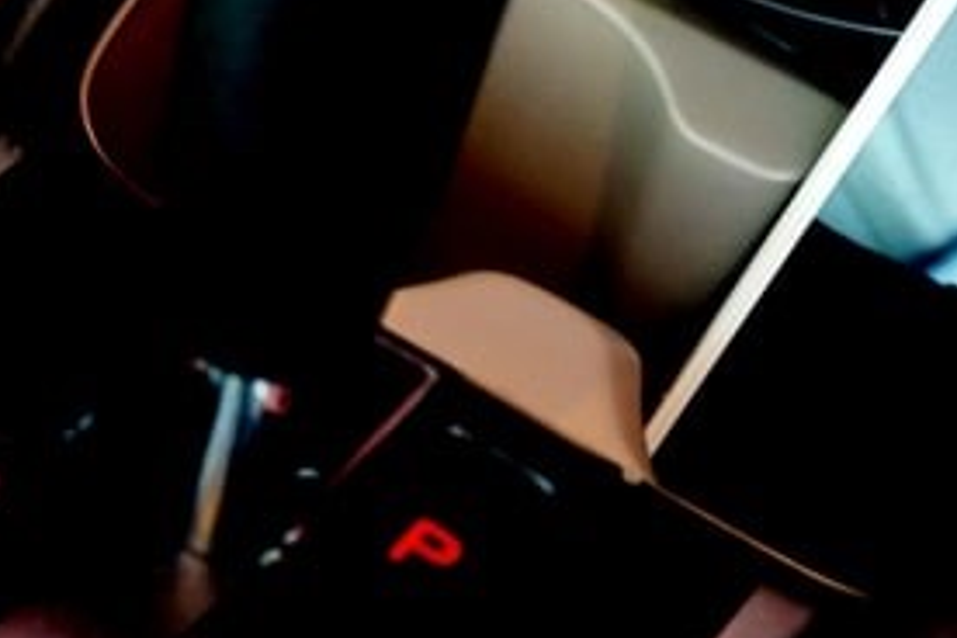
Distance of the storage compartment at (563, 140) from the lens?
approx. 67.4 centimeters
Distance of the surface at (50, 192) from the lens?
approx. 60.5 centimeters
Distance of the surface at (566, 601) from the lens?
approx. 57.9 centimeters
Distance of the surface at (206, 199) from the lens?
approx. 51.9 centimeters
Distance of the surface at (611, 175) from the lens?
approx. 67.4 centimeters
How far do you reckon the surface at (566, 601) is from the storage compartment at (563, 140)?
approx. 11.7 centimeters
